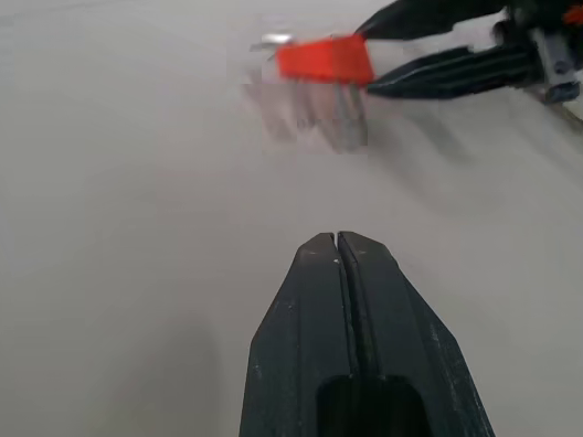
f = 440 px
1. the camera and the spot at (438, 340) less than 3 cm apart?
no
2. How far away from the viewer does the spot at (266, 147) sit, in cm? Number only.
21.6
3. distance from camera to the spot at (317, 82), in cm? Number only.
23.6
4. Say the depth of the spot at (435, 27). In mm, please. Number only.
230
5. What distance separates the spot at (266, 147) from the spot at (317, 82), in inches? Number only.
2.0
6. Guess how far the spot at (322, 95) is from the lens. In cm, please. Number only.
24.2
